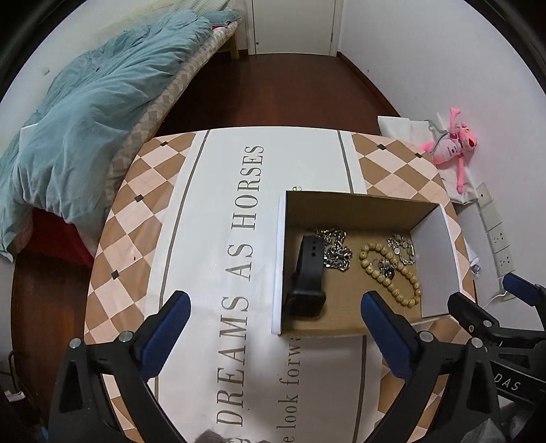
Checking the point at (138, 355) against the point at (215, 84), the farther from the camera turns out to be the point at (215, 84).
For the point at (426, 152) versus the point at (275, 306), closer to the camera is the point at (275, 306).
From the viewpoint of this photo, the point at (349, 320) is 19.7 cm away.
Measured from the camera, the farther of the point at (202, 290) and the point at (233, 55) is the point at (233, 55).
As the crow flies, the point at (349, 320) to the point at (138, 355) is 19.7 cm.
